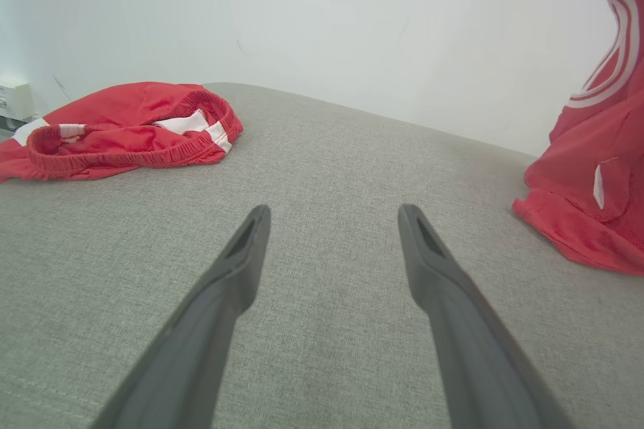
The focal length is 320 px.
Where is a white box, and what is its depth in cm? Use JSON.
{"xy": [7, 89], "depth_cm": 76.6}
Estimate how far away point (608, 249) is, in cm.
28.1
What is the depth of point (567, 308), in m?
0.24
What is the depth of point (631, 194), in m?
0.30
